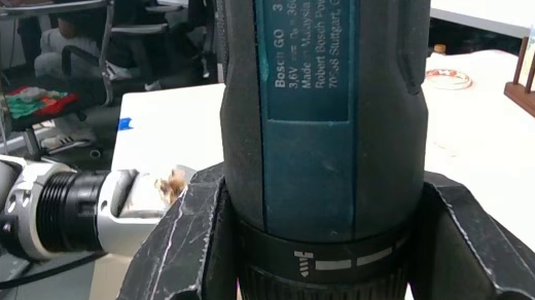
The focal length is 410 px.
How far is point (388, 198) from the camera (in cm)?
6.8
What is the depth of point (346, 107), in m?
0.06
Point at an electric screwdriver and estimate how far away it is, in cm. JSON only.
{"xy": [324, 11], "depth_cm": 5.9}
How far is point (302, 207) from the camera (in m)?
0.07
